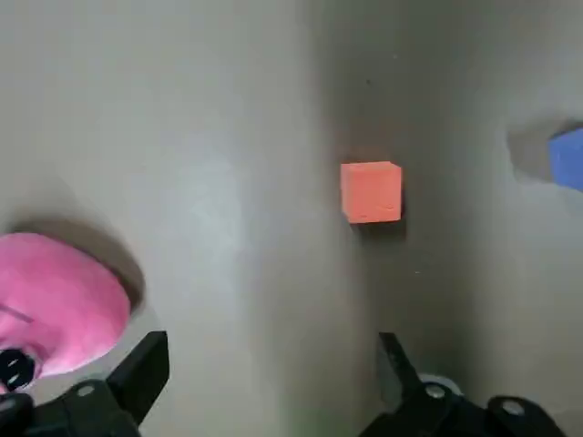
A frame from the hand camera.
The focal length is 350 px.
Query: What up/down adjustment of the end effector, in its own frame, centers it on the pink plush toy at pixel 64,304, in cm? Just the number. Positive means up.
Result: -7.1
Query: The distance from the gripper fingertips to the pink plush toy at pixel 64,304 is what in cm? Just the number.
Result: 34.8
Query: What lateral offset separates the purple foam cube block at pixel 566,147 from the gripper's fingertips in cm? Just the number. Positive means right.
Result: 32.9
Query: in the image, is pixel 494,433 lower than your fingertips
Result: yes
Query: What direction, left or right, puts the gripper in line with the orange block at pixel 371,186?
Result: right
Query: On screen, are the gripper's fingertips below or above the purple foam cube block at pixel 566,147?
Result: below
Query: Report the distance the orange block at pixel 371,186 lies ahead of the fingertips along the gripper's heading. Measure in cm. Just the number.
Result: 25.7
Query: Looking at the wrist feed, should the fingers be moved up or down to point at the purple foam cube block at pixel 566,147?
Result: up
